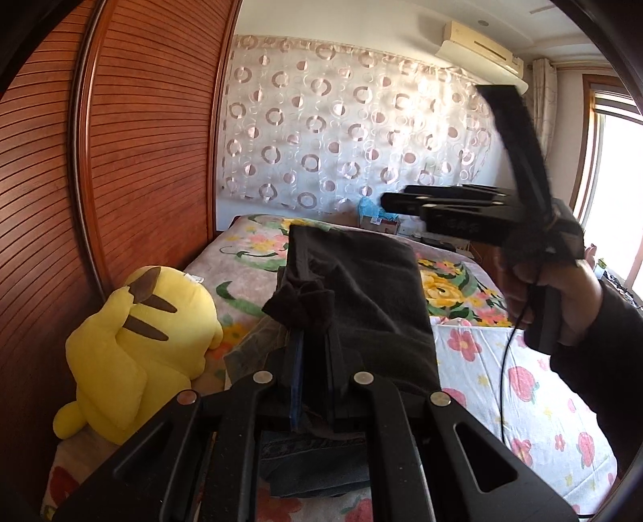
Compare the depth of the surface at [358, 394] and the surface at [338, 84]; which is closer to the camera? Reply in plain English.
The surface at [358, 394], I think.
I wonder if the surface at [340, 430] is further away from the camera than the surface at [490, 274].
no
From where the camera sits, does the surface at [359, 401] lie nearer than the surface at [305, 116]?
yes
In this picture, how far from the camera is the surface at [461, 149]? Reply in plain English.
I'd estimate 1.59m.
